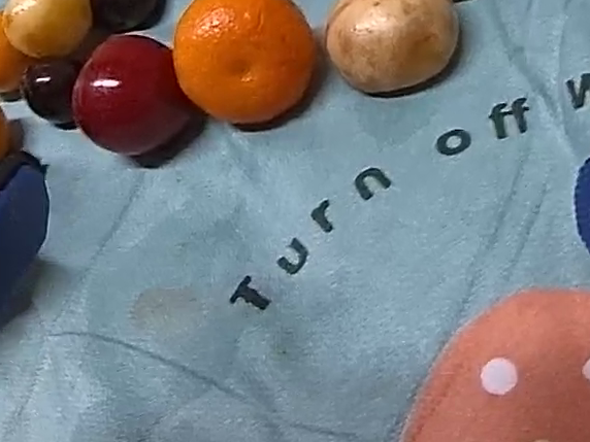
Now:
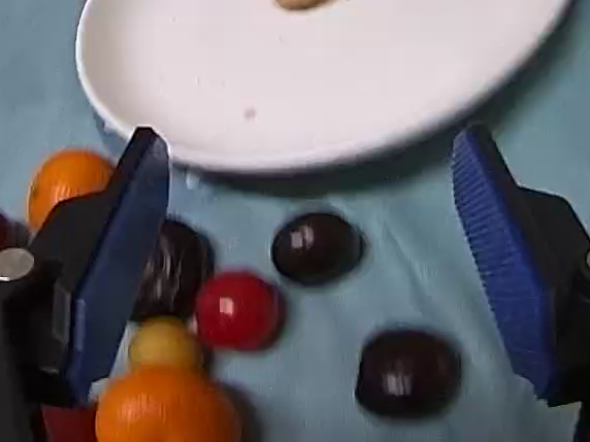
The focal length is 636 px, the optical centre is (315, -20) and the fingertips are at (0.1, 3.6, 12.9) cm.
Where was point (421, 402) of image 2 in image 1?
out of view
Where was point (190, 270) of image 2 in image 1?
out of view
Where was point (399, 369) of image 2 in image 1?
out of view
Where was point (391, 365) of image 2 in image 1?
out of view
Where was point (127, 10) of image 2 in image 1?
out of view
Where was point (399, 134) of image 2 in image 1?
out of view
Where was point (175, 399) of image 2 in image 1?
[252, 8]
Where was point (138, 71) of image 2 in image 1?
out of view
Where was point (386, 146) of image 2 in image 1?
out of view
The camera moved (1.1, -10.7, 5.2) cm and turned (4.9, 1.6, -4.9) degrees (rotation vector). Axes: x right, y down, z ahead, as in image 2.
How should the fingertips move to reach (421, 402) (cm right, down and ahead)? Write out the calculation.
In image 1: out of view, so can't triangulate
Depth by eye ≈ 14.9 cm
Right of the camera ≈ 3.0 cm
Down from the camera ≈ 12.0 cm
Offset = (right, down, depth) − fingertips = (3.0, 12.0, 14.9) − (0.1, 3.6, 12.9) = (2.9, 8.4, 2.0) cm
Between the fingers? no
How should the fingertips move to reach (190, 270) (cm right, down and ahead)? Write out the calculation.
In image 1: out of view, so can't triangulate
Depth by eye ≈ 20.9 cm
Right of the camera ≈ -4.5 cm
Down from the camera ≈ 10.5 cm
Offset = (right, down, depth) − fingertips = (-4.5, 10.5, 20.9) − (0.1, 3.6, 12.9) = (-4.6, 6.9, 8.0) cm
Between the fingers? no
